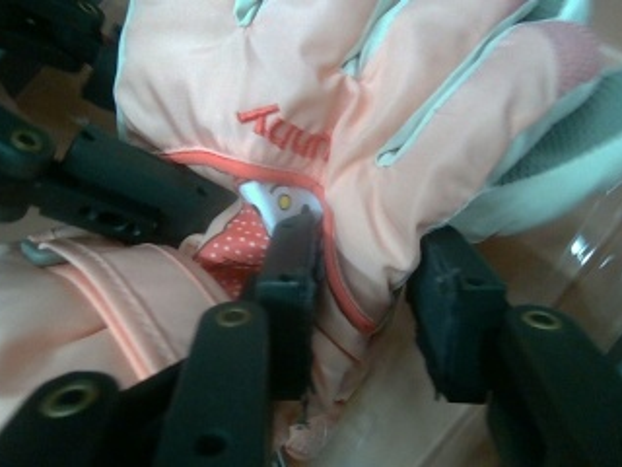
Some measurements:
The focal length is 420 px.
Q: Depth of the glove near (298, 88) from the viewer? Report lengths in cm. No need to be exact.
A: Depth: 9 cm.
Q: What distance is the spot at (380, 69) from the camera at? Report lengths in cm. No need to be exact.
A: Approximately 9 cm.
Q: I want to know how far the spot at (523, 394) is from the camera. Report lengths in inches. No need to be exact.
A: Roughly 2 in from the viewpoint.
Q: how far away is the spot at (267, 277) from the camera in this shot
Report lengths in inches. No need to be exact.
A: I'd estimate 3 in.
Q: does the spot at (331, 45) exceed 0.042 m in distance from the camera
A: yep
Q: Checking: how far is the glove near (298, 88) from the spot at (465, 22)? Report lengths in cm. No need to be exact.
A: Straight line: 4 cm.
